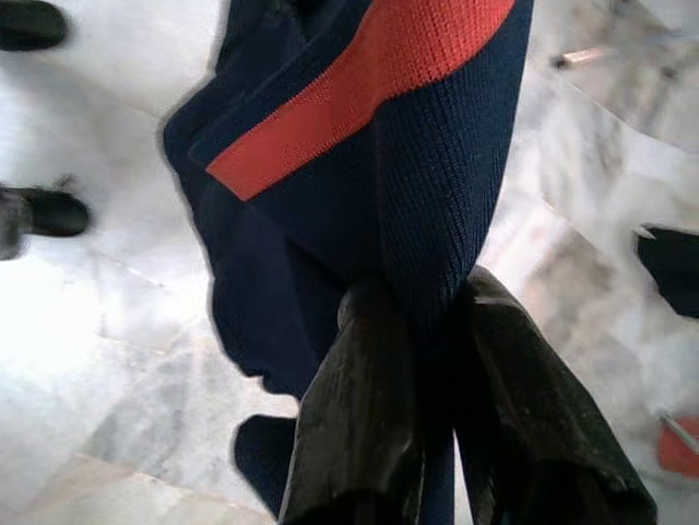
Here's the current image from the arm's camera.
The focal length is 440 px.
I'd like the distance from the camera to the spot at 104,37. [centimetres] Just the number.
68.9
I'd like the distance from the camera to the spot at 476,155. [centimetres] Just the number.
6.5
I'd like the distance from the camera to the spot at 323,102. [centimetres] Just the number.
8.9
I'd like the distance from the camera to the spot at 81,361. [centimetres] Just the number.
71.3
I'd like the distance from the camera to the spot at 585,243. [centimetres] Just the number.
111.7
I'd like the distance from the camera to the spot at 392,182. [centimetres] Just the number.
6.9
